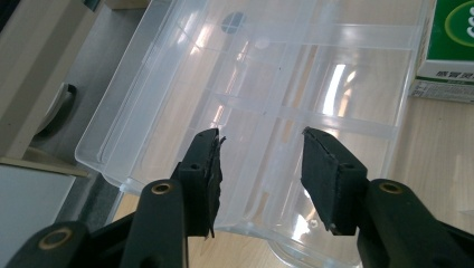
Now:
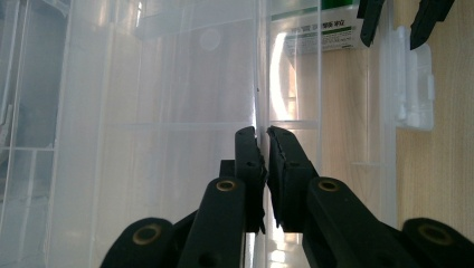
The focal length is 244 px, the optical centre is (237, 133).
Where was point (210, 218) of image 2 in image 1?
on the gripper
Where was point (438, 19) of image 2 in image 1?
out of view
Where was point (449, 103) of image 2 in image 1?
out of view
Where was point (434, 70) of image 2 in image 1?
out of view
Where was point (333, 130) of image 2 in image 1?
[453, 178]
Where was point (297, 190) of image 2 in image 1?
on the gripper
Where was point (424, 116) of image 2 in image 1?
out of view
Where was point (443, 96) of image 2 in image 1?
out of view
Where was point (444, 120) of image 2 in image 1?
out of view
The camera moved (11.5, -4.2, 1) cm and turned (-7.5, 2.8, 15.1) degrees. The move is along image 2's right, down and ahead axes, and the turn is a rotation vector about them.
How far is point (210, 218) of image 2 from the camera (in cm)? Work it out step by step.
Match in image 1: it moves with the camera, so can't triangulate
Depth ≈ 6.2 cm
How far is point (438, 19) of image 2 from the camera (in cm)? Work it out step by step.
Match in image 1: out of view, so can't triangulate
Depth ≈ 16.0 cm
